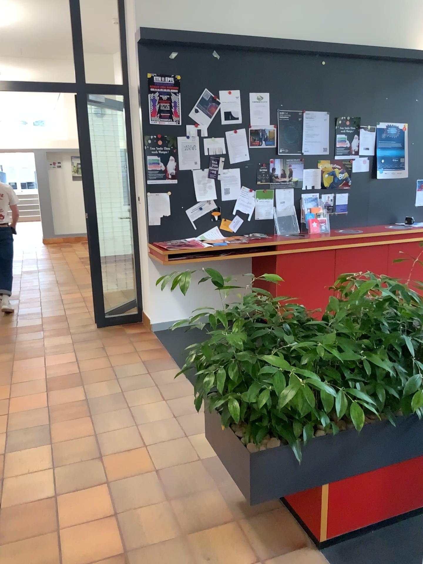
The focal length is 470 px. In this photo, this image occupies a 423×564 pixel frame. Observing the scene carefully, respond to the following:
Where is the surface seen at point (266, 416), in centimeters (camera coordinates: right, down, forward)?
(20, 51, 169)

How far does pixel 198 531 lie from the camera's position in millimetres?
2033

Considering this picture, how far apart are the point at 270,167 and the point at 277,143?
252 millimetres

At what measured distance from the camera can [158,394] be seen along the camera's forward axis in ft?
10.8

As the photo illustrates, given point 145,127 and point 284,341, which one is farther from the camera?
point 145,127

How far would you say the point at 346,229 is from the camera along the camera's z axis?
491 cm

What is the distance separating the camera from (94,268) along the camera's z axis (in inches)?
185

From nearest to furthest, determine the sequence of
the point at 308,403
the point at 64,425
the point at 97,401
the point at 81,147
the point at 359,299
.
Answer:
the point at 308,403, the point at 359,299, the point at 64,425, the point at 97,401, the point at 81,147

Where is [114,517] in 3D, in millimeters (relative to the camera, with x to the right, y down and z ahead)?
(-435, 1096, 2127)

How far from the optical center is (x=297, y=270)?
15.0ft

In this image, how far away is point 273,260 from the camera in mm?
4551

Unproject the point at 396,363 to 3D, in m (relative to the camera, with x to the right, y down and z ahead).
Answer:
(0.75, 0.36, 1.90)

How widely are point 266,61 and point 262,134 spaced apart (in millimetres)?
674

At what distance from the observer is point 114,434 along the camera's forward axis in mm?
2814

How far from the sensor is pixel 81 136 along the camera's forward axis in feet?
14.9

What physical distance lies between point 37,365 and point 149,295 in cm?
125

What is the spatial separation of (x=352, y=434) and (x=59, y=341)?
325 cm

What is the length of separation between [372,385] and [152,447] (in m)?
1.39

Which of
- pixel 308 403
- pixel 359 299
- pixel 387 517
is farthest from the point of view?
pixel 387 517

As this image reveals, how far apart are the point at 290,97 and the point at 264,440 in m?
3.84

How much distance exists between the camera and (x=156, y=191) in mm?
4414

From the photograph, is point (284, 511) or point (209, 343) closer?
point (209, 343)

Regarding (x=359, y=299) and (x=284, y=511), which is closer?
(x=359, y=299)
